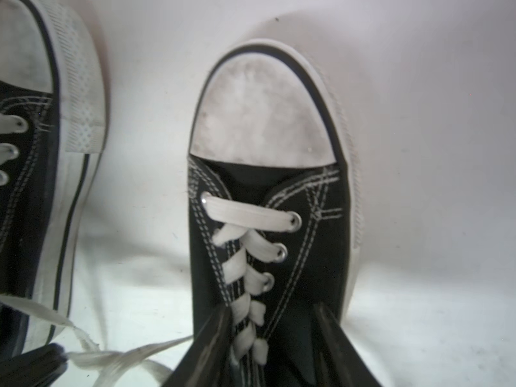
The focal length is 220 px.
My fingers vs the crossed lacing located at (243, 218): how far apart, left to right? Left 1 centimeter.
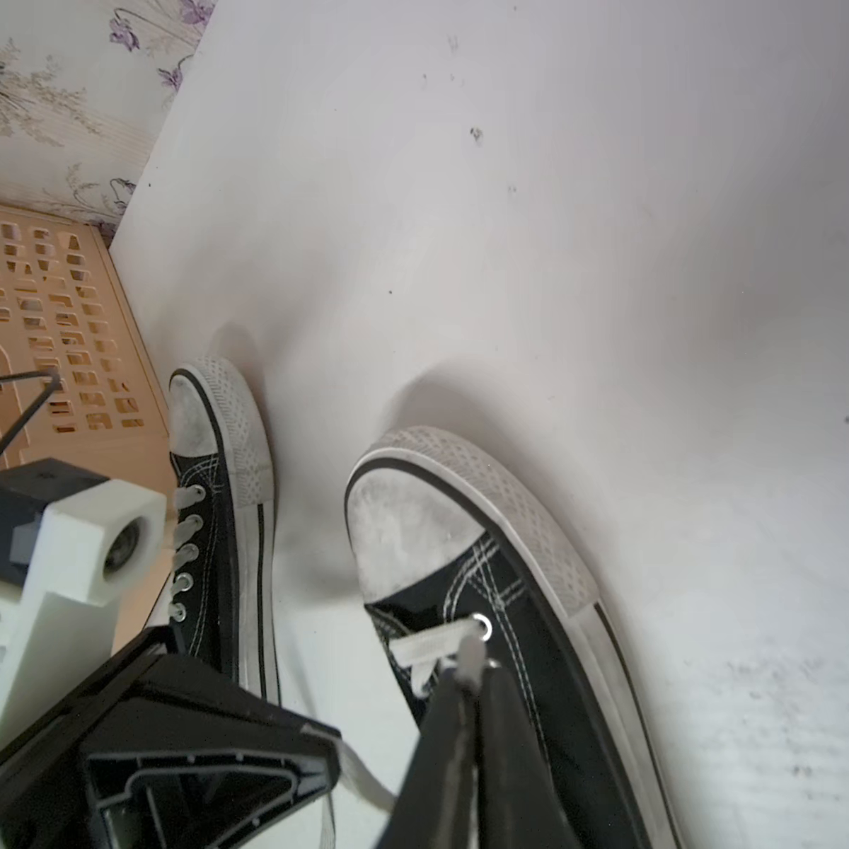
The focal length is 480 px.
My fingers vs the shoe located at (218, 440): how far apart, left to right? Left 14 centimeters.
